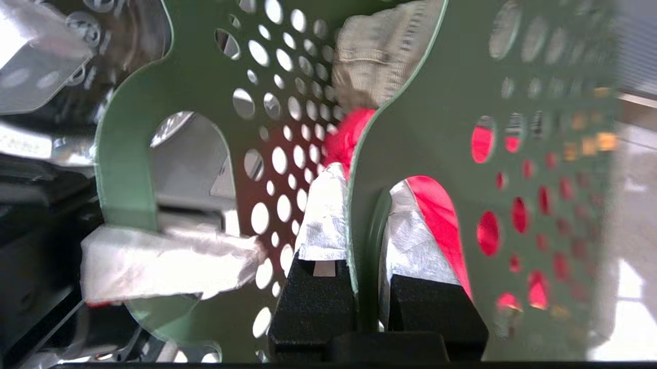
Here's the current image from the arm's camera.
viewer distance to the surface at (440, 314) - 7.3 centimetres
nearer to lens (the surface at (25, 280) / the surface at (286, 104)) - The surface at (25, 280)
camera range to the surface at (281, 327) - 7.0 centimetres
